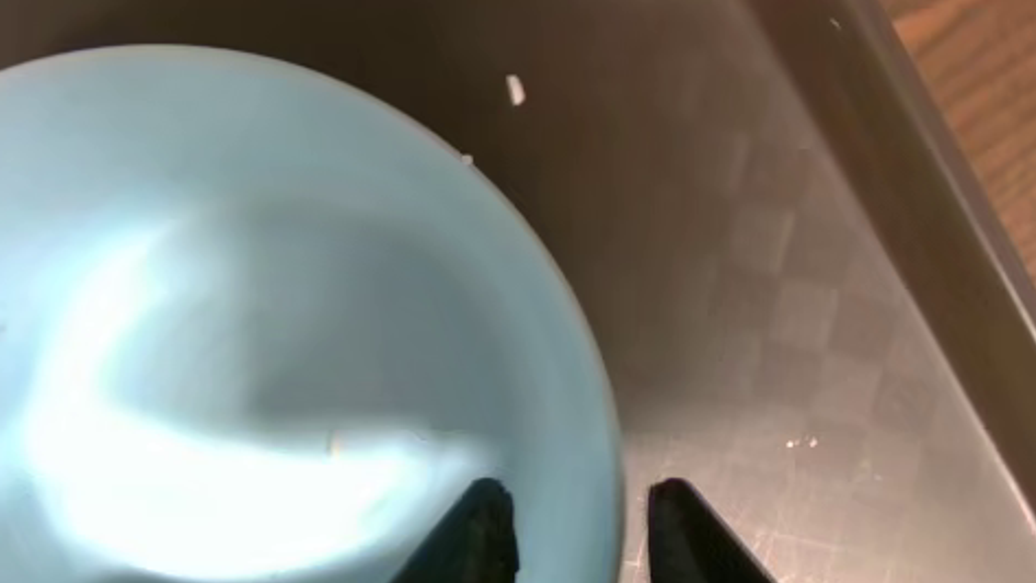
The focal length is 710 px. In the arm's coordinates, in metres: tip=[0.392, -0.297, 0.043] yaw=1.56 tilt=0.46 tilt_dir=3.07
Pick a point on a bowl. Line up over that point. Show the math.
Bowl: pixel (228, 332)
Spot straight below the gripper: (565, 487)
Gap right in the image ≈ -0.057 m
Gap up in the image ≈ 0.021 m
Image right, in the arm's axes = (cos(yaw), sin(yaw)) = (cos(1.56), sin(1.56)) = (0.011, 1.000)
Image up, in the arm's axes = (-sin(yaw), cos(yaw)) = (-1.000, 0.011)
Move = gap right × image right + gap up × image up = -0.057 × (0.011, 1.000) + 0.021 × (-1.000, 0.011) = (-0.022, -0.057) m
Goal = tip + move = (0.392, -0.297) + (-0.022, -0.057) = (0.370, -0.354) m
Distance to move = √((-0.022)² + (-0.057)²) = 0.061 m
Already lined up (within 0.02 m)? 0.061 ≥ 0.02, so no
